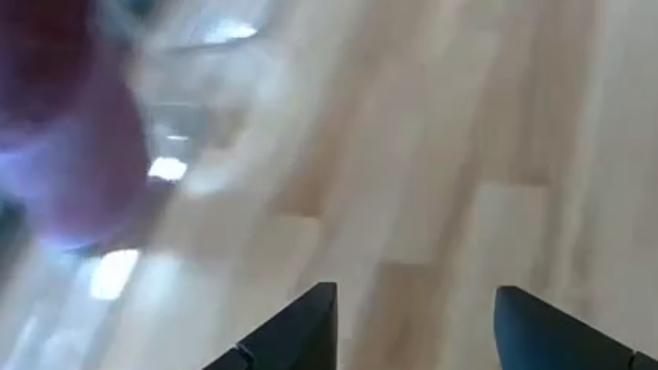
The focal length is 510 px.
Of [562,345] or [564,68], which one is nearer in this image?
[562,345]

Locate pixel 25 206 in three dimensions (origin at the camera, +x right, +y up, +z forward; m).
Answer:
(-0.201, -0.015, 0.360)

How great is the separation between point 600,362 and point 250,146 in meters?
0.310

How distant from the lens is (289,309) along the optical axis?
0.089m

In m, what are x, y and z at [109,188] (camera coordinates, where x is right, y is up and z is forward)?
(-0.143, -0.003, 0.349)

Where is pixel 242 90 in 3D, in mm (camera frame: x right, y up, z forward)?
(-63, 70, 395)

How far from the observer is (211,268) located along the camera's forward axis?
318mm

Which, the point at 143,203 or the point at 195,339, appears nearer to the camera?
the point at 195,339

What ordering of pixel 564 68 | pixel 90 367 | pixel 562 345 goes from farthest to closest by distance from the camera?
pixel 90 367, pixel 564 68, pixel 562 345

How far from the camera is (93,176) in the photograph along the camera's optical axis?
0.340 meters

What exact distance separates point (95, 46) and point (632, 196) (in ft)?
0.990

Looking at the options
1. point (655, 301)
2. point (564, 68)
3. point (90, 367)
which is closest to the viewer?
point (655, 301)

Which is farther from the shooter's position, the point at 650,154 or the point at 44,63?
the point at 44,63

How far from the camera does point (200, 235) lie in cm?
33.7

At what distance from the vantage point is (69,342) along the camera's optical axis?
343 millimetres

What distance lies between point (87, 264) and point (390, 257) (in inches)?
9.21

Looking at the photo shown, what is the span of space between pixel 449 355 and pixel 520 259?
0.055m

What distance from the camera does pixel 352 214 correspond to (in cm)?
28.8

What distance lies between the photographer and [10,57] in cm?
29.4

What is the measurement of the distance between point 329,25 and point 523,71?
0.526 feet

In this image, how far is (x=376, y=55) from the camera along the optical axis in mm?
347

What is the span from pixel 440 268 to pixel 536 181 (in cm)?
6.4

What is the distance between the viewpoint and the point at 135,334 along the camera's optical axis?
1.046 feet
